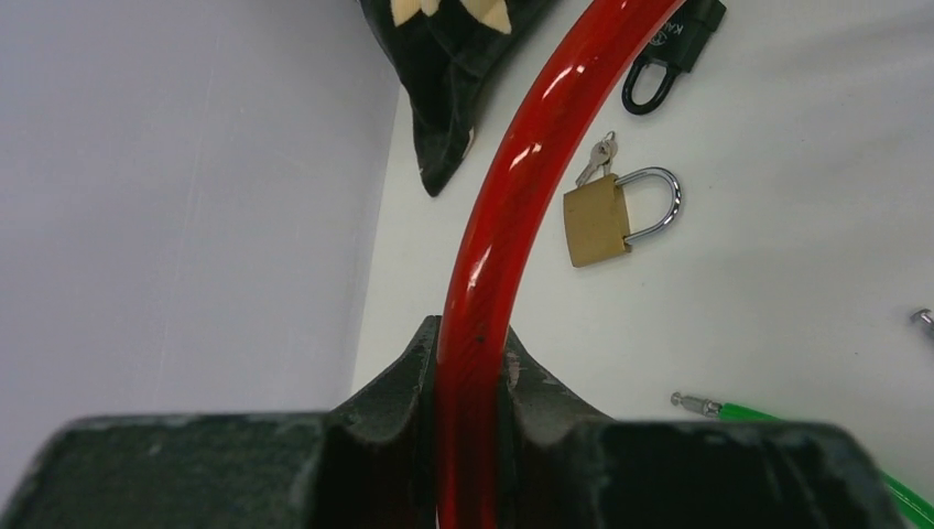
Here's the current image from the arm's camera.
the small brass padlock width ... 6 cm
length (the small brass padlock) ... 10 cm
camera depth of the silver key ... 40 cm
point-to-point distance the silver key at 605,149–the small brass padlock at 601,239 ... 8 cm
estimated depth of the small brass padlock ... 38 cm
